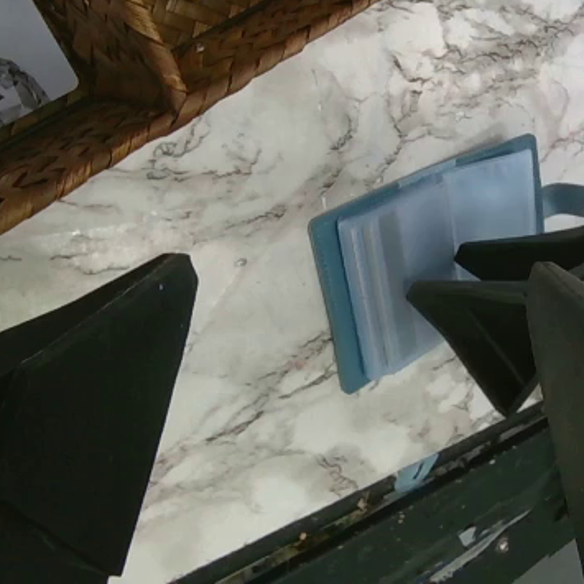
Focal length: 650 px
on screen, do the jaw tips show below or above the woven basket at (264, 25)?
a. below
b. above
a
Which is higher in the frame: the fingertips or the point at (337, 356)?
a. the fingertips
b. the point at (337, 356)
a
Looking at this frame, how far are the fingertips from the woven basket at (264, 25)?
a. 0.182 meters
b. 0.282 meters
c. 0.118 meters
c
